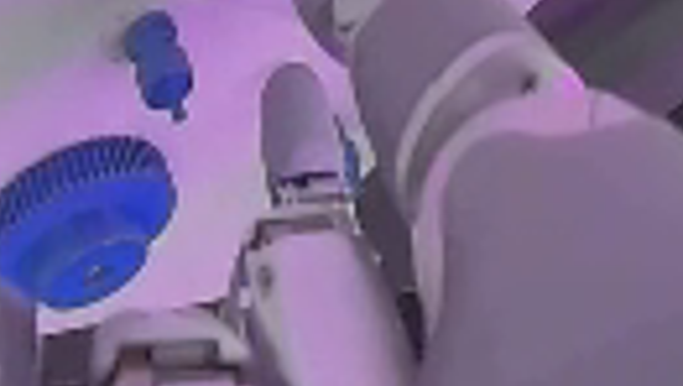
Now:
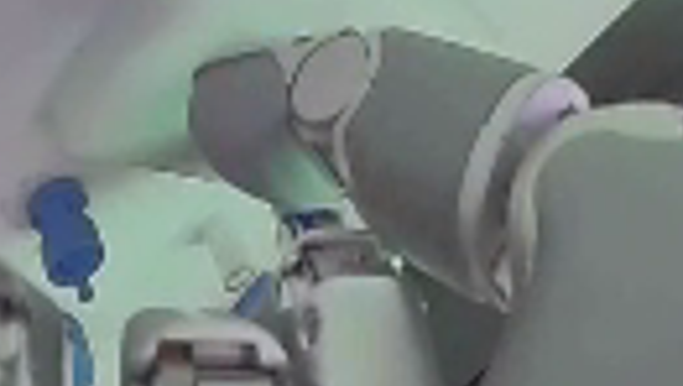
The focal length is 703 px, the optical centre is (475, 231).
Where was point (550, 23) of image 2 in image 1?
out of view
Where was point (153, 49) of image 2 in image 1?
out of view
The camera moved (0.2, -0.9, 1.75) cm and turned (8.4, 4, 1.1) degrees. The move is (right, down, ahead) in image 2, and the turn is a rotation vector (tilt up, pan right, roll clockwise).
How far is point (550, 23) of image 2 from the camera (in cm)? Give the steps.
In image 1: out of view, so can't triangulate
Estimated depth ≈ 21.3 cm
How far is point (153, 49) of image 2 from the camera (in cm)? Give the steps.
In image 1: out of view, so can't triangulate
Estimated depth ≈ 12.4 cm
